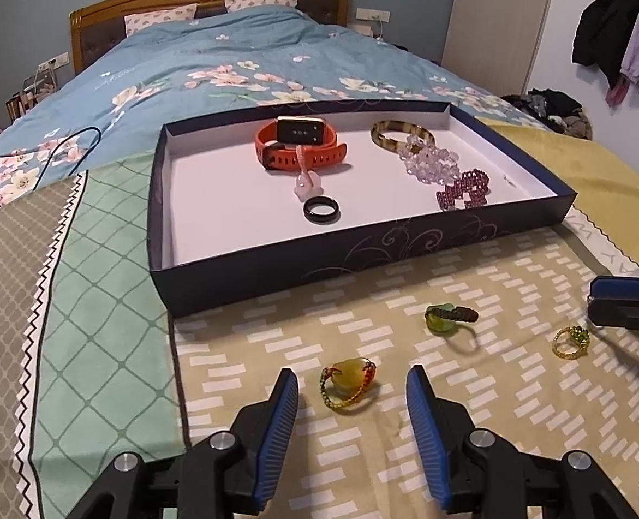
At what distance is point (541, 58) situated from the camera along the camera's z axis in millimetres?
1399

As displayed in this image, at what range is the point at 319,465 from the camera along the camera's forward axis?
0.106 m

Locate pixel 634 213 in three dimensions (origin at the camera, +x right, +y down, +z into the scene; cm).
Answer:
(37.5, -6.9, 27.0)

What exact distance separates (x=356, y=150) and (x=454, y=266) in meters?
0.144

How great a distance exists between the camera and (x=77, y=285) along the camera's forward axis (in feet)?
0.532

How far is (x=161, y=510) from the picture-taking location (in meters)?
0.062

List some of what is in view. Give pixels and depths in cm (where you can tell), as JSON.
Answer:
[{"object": "green beaded ring", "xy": [570, 341]}, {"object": "dark box tray", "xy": [348, 261], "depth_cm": 16.9}, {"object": "orange watch", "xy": [329, 155], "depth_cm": 24.5}, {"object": "patterned blanket", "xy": [402, 485], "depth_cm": 10.0}, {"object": "black ring", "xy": [322, 210]}, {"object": "beaded cord", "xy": [348, 384]}]

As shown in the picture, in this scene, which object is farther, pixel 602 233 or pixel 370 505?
pixel 602 233

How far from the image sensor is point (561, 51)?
4.074ft

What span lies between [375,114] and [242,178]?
0.522ft

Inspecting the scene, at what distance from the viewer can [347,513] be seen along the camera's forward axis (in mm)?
92

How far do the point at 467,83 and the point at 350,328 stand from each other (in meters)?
1.139

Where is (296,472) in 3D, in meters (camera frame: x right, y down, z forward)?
(-0.010, 0.076, 0.104)

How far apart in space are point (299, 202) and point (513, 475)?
0.195 m

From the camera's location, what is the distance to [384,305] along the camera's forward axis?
6.42 inches

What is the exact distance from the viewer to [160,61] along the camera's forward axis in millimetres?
808

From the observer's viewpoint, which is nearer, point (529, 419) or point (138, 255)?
point (529, 419)

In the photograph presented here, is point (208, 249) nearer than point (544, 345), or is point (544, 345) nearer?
point (544, 345)
